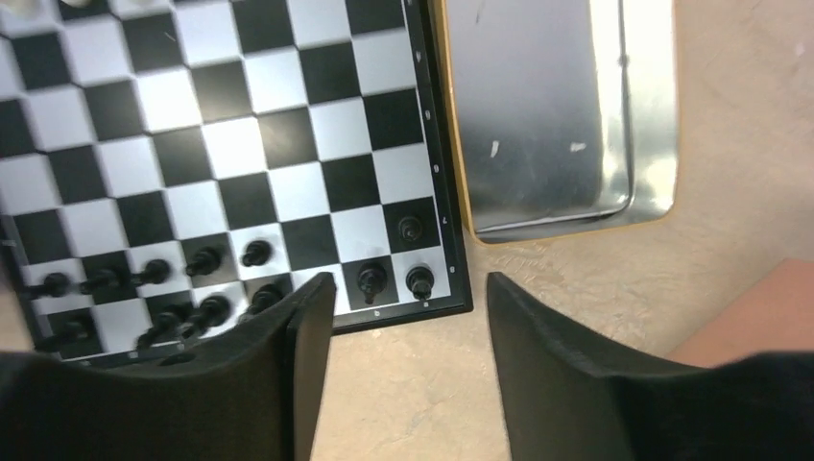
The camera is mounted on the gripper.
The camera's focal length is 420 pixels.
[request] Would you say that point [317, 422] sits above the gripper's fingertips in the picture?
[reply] No.
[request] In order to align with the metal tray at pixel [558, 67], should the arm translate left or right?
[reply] Right.
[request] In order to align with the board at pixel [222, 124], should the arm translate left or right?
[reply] Left.
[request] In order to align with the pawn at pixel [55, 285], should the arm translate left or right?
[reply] Left.
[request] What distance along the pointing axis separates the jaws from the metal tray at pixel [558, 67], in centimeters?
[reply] 16.1 cm.
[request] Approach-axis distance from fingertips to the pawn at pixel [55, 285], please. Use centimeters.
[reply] 5.1 cm.
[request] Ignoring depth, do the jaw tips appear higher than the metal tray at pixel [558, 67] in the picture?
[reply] No.
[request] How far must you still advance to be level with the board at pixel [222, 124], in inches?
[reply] 4.7 in.
